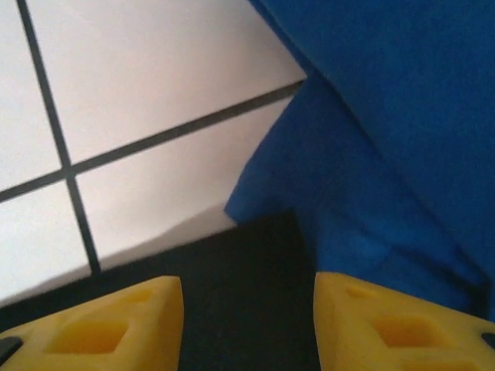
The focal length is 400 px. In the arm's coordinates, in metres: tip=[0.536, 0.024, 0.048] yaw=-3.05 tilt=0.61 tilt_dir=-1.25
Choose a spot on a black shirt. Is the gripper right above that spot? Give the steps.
Black shirt: at (249, 306)
Where the gripper would land: (258, 277)
Gap right in the picture ≈ -0.003 m
Gap up in the picture ≈ -0.009 m
Picture right, in the arm's axes = (cos(yaw), sin(yaw)) = (cos(-3.05), sin(-3.05)) = (-0.996, -0.091)
Picture up, in the arm's axes = (-sin(yaw), cos(yaw)) = (0.091, -0.996)
Move = gap right × picture right + gap up × picture up = -0.003 × (-0.996, -0.091) + (-0.009) × (0.091, -0.996) = (0.002, 0.009) m
New position = tip + move = (0.536, 0.024) + (0.002, 0.009) = (0.538, 0.033) m
Distance to move = √(0.002² + 0.009²) = 0.009 m
Lined up (within 0.02 m)? 0.009 < 0.02, so yes
